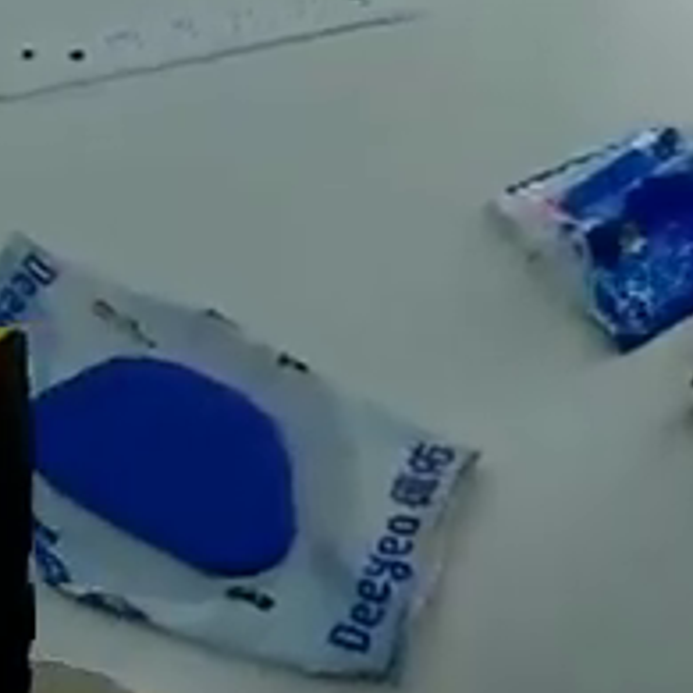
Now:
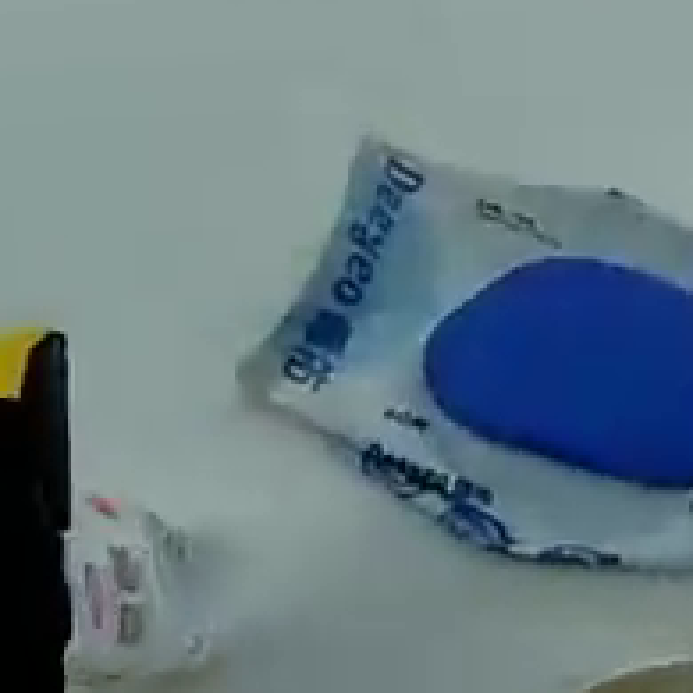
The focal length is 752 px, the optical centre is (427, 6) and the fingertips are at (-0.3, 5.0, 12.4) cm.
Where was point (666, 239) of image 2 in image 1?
[251, 360]
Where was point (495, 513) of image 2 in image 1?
[58, 554]
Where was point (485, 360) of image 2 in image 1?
[70, 432]
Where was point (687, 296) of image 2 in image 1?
[257, 412]
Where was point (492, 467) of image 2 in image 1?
[65, 518]
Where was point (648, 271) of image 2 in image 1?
[228, 384]
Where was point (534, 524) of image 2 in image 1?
[91, 571]
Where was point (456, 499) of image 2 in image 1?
[30, 535]
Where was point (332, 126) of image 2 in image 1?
out of view
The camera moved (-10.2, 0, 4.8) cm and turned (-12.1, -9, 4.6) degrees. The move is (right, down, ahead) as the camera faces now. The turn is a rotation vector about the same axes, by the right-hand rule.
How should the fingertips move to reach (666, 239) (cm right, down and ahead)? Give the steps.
Match in image 1: (251, 360)
Lens distortion: too large to triangulate
Depth by eye ≈ 25.0 cm
Right of the camera ≈ 8.5 cm
Down from the camera ≈ 8.3 cm
From the fingertips = (right, down, depth) - fingertips = (8.5, 8.3, 25.0) - (-0.3, 5.0, 12.4) = (8.8, 3.3, 12.6) cm
Between the fingers? no
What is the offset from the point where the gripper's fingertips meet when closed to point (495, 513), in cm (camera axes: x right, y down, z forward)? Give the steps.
Match in image 1: (58, 554)
Lens distortion: too large to triangulate
Depth by eye ≈ 19.1 cm
Right of the camera ≈ 2.1 cm
Down from the camera ≈ 15.5 cm
From the fingertips = (right, down, depth) - fingertips = (2.1, 15.5, 19.1) - (-0.3, 5.0, 12.4) = (2.4, 10.5, 6.7) cm
Between the fingers? no
